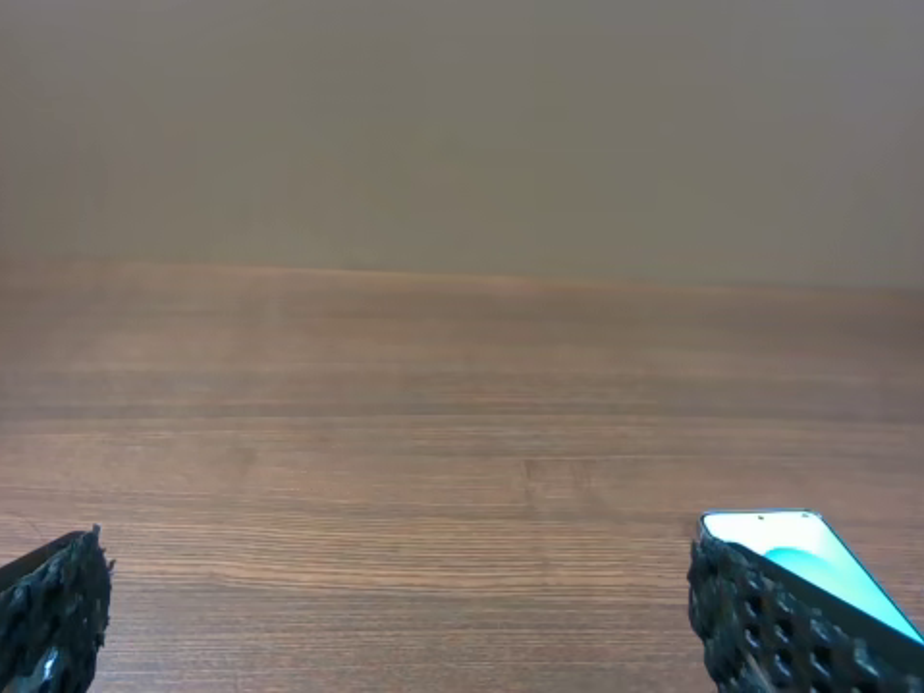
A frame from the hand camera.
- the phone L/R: Right.
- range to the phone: 326 mm.
